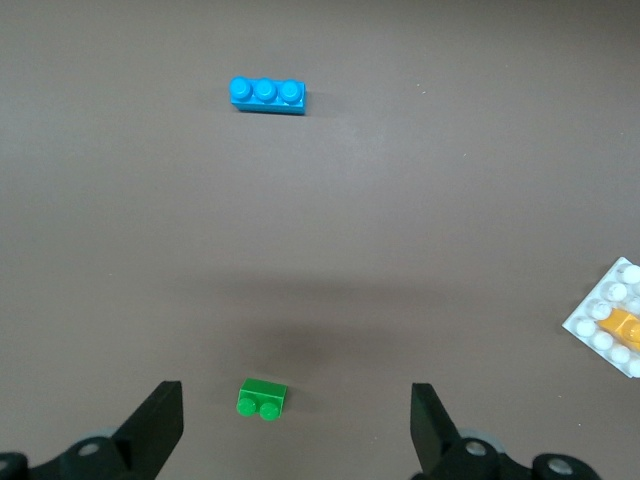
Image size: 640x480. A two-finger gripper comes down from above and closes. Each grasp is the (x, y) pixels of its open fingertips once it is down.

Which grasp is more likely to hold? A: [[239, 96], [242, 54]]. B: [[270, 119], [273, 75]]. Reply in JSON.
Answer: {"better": "B", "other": "finger_hits_object"}

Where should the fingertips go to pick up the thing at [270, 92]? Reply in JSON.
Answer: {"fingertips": [[269, 118], [271, 76]]}

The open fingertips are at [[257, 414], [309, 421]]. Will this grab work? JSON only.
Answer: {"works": false, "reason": "slips"}

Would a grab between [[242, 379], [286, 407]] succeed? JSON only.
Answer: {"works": true}

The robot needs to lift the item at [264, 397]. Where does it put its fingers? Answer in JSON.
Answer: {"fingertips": [[237, 392], [288, 403]]}

